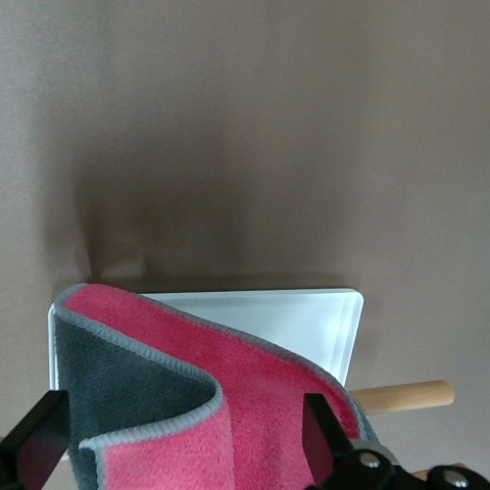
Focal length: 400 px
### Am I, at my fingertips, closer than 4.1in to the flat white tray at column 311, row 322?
Nope.

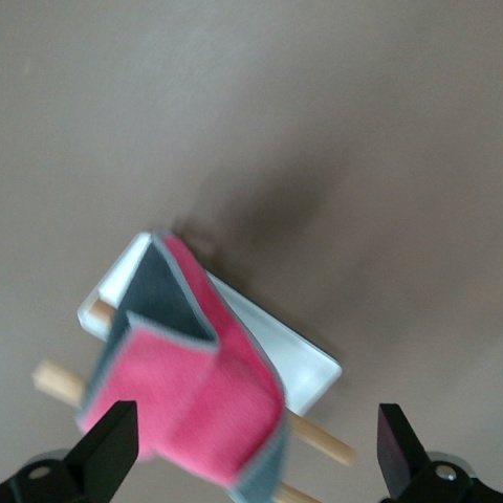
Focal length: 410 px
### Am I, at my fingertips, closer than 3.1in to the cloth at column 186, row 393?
Nope.

